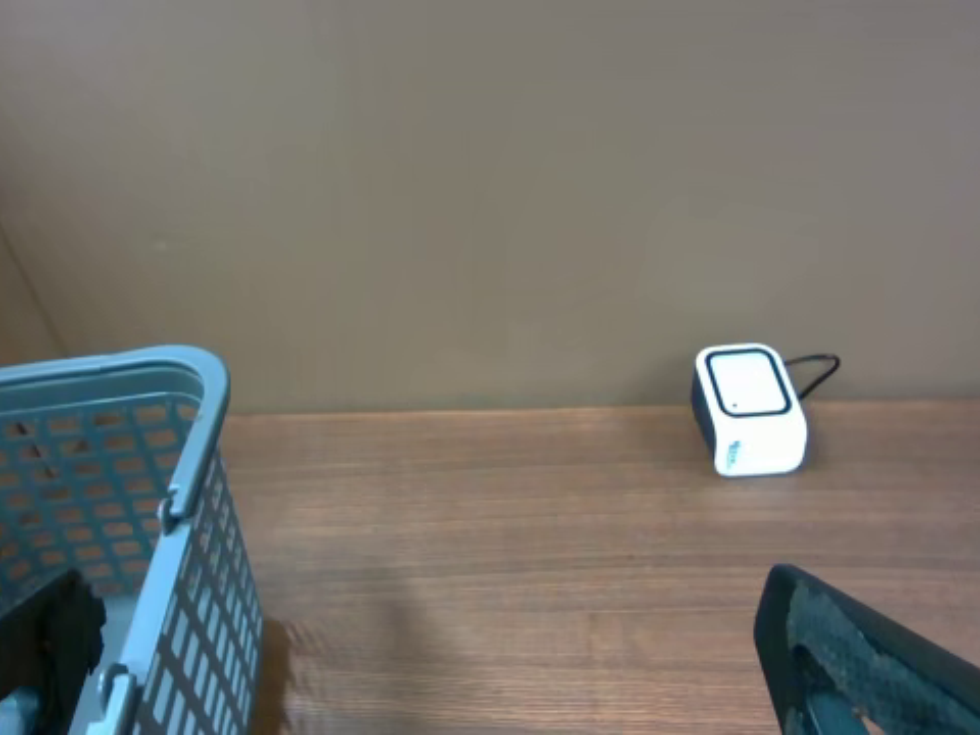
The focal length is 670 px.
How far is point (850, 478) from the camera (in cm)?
66.7
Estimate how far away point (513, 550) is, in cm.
64.8
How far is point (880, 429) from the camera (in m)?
0.712
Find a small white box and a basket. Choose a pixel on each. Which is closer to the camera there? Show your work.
Small white box: pixel (750, 419), depth ≈ 66.2 cm
Basket: pixel (3, 476), depth ≈ 53.2 cm
Depths: 53.2 < 66.2
Closer: basket
